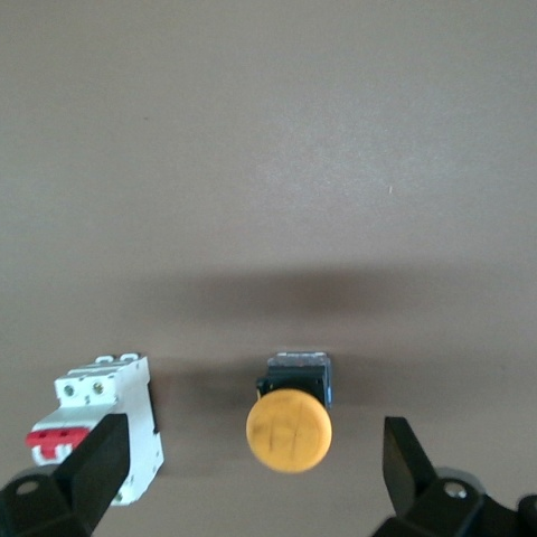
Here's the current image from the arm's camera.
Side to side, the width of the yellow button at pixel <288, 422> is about 0.039 m.
